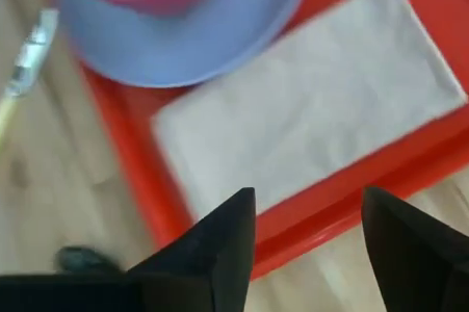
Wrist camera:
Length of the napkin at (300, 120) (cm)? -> 23 centimetres.
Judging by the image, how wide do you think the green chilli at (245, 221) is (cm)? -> Not in frame.
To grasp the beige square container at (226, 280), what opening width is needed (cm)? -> Not visible.
